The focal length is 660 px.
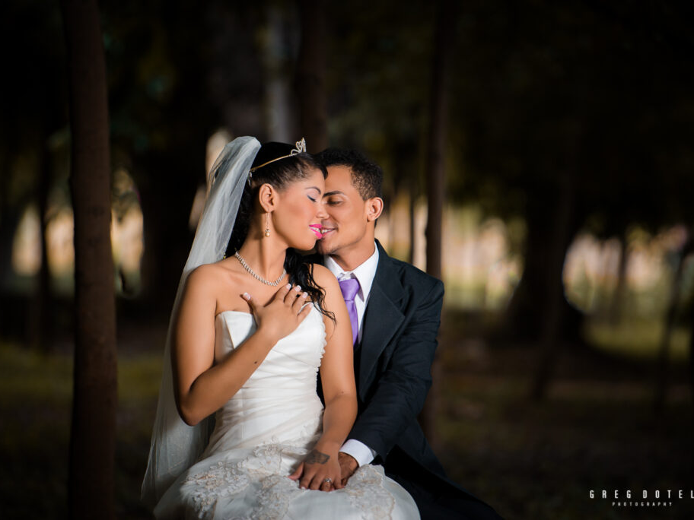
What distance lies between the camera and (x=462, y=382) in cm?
1191

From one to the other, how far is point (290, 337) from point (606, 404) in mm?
8919

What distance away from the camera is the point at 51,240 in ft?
36.5

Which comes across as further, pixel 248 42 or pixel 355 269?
pixel 248 42

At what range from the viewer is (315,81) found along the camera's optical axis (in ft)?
15.6

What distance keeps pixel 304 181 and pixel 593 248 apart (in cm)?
1852

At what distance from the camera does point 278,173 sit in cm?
275

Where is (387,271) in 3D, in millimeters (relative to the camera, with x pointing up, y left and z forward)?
(-59, -201, 3254)

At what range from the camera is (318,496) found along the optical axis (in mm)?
2395

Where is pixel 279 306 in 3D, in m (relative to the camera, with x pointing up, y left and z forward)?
(-0.19, 0.27, 2.63)

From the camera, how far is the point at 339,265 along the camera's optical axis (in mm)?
3248

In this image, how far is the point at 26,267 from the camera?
42.1 m

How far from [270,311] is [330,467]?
649 mm

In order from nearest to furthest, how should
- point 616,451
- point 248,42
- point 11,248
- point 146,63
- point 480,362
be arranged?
1. point 616,451
2. point 146,63
3. point 248,42
4. point 480,362
5. point 11,248

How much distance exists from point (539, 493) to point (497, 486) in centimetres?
39

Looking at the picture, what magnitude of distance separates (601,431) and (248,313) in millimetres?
7287

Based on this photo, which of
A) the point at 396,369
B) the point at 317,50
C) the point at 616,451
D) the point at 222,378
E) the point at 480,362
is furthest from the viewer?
the point at 480,362

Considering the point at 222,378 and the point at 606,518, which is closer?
the point at 222,378

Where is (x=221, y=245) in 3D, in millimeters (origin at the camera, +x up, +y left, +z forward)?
(61, 543, 2830)

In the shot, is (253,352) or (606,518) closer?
(253,352)

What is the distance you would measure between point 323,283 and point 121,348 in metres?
10.9

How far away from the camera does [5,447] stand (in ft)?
20.9

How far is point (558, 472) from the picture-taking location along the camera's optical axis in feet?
22.4
